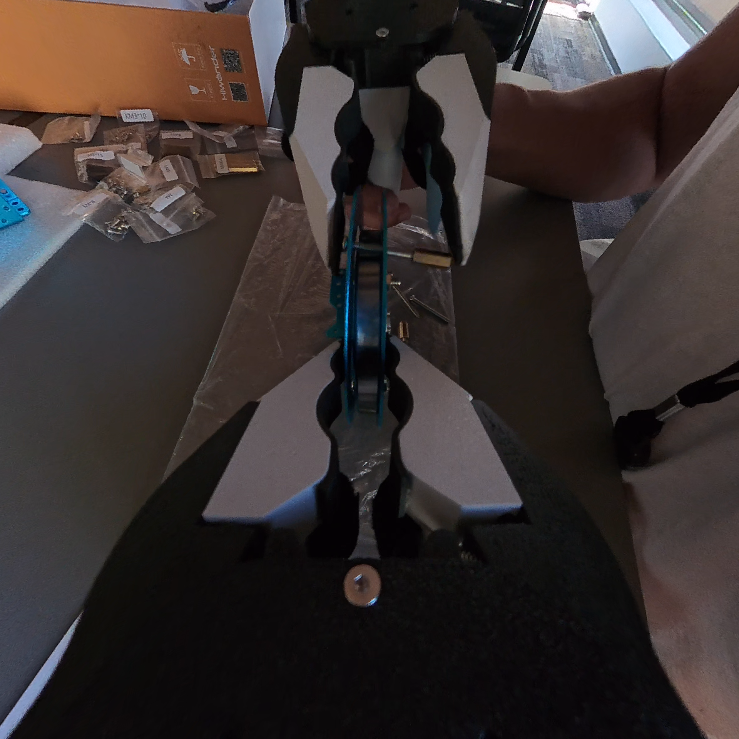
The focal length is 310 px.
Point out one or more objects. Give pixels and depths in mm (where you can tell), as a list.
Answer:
- orange box (120, 56): 295 mm
- clear plastic sheet (280, 300)
- blue disc assembly (382, 311): 118 mm
- small brass standoff (403, 331)

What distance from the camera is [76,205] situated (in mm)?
260

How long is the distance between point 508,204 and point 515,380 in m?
0.220

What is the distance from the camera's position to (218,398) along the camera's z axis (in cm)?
20.1

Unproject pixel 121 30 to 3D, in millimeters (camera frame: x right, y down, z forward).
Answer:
(-225, -307, 281)

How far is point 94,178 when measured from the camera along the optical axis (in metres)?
0.285

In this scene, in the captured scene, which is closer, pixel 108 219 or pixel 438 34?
pixel 438 34

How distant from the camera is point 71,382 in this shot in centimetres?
19.7

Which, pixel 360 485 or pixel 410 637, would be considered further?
pixel 360 485

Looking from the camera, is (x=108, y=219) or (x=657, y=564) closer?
(x=657, y=564)

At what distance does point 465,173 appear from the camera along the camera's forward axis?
0.123m

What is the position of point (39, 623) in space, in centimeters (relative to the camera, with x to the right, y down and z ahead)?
(-15.1, 11.6, 14.2)

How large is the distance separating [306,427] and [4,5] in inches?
18.58

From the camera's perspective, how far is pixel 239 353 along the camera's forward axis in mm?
219

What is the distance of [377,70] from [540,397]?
21.9 cm

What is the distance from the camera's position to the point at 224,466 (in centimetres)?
7.4

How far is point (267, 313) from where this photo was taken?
237 mm

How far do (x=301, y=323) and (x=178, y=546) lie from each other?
0.628ft
